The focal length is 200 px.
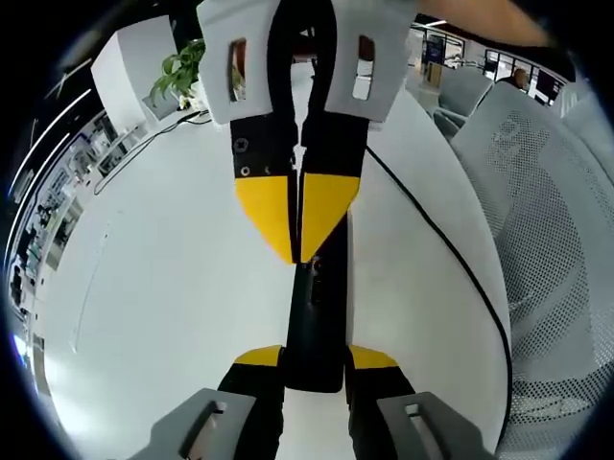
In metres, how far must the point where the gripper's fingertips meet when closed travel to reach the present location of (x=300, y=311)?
0.015

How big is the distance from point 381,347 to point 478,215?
183 millimetres

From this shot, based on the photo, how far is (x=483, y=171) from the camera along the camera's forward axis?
20.1cm

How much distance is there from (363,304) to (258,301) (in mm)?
82

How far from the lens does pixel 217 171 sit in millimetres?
261

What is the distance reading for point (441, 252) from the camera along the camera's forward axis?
15.7cm

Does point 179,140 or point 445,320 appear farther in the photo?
point 179,140

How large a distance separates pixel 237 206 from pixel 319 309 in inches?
5.80

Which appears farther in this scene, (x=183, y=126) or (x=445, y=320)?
(x=183, y=126)

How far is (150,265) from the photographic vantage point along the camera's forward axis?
0.602ft

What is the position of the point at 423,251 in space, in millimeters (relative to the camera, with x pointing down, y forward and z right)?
(8, 160, 93)

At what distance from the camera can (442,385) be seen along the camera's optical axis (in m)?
0.101

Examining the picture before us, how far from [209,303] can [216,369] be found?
0.194ft

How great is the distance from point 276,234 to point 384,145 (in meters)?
0.248

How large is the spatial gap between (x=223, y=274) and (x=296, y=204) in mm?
119

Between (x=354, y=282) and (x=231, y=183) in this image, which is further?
(x=231, y=183)

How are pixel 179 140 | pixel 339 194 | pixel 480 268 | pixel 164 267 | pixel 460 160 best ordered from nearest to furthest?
1. pixel 339 194
2. pixel 480 268
3. pixel 164 267
4. pixel 460 160
5. pixel 179 140

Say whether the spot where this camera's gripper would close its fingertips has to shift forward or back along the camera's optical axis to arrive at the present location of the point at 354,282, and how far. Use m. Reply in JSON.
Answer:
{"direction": "forward", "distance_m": 0.031}

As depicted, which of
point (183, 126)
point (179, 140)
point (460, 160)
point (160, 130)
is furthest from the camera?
point (160, 130)

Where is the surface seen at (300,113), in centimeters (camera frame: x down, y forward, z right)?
(-25.8, 34.5, -3.2)

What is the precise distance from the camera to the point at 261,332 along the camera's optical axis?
0.141 m

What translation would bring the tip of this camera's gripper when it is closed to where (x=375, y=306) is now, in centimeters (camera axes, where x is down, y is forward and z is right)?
(-0.3, 1.8, 4.7)

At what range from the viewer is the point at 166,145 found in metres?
0.398

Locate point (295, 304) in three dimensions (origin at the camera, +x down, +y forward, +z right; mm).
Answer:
(44, 140, -15)

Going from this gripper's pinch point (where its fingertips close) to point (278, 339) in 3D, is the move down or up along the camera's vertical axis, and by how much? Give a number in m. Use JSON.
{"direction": "down", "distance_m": 0.022}

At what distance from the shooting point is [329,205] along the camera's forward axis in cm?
8.5

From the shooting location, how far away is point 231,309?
152mm
